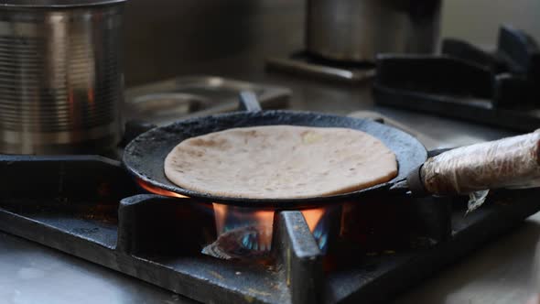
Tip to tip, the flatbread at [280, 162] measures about 19.7 cm.
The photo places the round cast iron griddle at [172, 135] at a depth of 99.4 cm.
